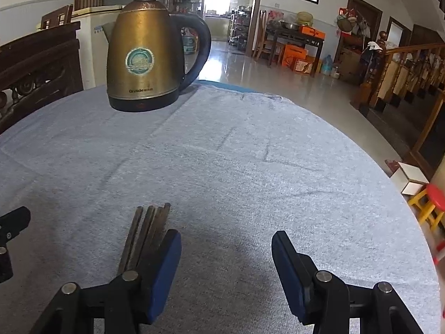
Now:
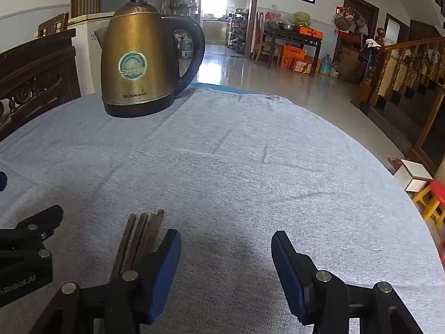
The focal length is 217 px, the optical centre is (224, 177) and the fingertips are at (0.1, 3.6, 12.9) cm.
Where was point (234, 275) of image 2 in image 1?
[237, 266]
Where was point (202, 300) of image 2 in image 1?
[208, 290]
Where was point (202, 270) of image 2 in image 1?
[207, 262]
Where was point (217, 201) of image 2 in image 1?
[222, 196]
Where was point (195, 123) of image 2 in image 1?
[199, 119]
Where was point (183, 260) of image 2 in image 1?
[188, 253]
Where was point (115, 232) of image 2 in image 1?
[122, 224]
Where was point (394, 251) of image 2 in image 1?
[388, 249]
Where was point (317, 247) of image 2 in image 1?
[315, 243]
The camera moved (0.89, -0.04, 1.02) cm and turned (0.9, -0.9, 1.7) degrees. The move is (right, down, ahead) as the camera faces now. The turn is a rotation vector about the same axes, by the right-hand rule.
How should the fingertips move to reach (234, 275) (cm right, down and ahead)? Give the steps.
In image 1: (237, 266)
Lens distortion: small
Without the rotation = (237, 266) rotated by (-0.9, 0.9, -1.7) degrees = (243, 270)
Shift in x = 243 - 234 = 9 px, too small to triangulate
Depth ≈ 17.3 cm
Right of the camera ≈ 0.8 cm
Down from the camera ≈ 8.4 cm
From the fingertips = (right, down, depth) - fingertips = (0.8, 8.4, 17.3) - (0.1, 3.6, 12.9) = (0.7, 4.8, 4.4) cm
Is that point where the fingertips would close? no
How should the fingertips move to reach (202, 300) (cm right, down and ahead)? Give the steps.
In image 1: (208, 290)
Lens distortion: large, but it has little effect on this depth
Without the rotation = (208, 290) rotated by (-0.9, 0.9, -1.7) degrees = (215, 295)
Shift in x = 215 - 202 = 13 px
Pixels from centre = 215 - 224 = -9 px
Depth = (focal length × move right - pixels from centre × move ahead) / shift = (217 × 0.89 - (-9) × 1.02) / 13 = (193.13 - (-9.18)) / 13 = 202.31 / 13 = 15.6 cm
Right of the camera ≈ -1.8 cm
Down from the camera ≈ 10.1 cm
From the fingertips = (right, down, depth) - fingertips = (-1.8, 10.1, 15.6) - (0.1, 3.6, 12.9) = (-1.9, 6.5, 2.7) cm
Is that point where the fingertips would close? no
